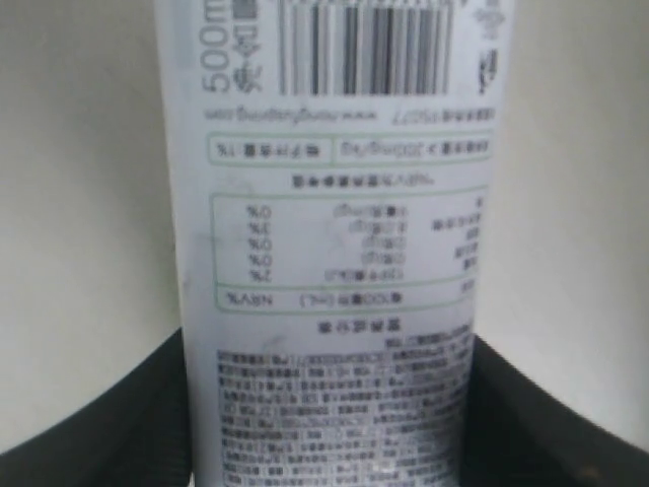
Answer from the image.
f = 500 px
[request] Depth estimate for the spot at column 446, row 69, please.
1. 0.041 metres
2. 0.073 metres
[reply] 2
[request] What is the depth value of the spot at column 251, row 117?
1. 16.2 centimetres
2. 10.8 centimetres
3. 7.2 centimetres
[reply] 3
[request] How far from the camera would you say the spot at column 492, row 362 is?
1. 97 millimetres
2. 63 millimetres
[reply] 1
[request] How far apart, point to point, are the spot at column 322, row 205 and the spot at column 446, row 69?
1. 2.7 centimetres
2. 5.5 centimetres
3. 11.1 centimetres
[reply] 1
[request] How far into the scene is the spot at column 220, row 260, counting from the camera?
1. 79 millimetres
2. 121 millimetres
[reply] 1
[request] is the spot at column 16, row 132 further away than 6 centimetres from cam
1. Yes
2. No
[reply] 1
